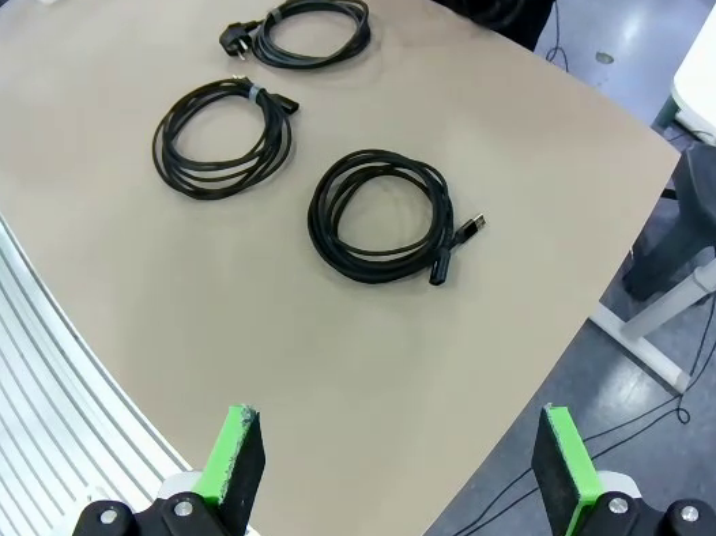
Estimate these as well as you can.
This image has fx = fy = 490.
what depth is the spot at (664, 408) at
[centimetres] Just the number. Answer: 118.9
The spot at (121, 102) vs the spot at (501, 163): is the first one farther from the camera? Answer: Yes.
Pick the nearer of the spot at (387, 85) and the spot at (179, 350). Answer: spot at (179, 350)
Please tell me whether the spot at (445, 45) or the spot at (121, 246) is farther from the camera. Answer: spot at (445, 45)
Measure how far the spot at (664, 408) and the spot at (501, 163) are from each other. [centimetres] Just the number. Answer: 114.6
